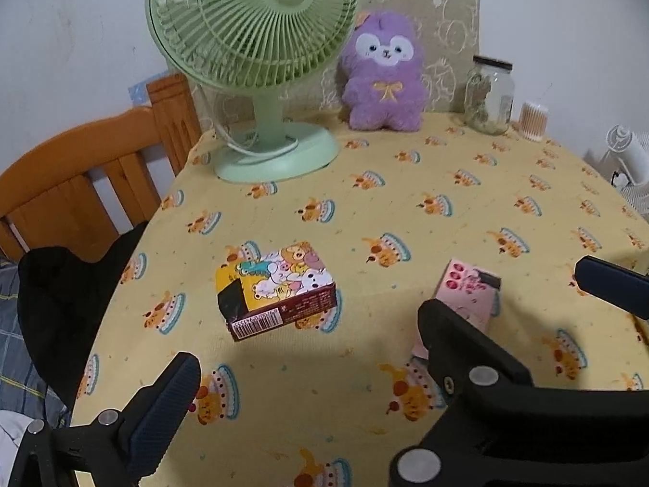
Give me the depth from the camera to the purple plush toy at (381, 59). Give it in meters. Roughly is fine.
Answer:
0.36m
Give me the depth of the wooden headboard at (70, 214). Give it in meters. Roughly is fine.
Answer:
0.54m
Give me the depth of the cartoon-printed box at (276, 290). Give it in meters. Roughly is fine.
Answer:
0.18m
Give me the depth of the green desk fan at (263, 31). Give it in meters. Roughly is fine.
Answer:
0.19m
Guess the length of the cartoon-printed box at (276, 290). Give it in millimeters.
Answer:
74mm
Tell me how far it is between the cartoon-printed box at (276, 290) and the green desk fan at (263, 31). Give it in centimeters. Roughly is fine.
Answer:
21cm
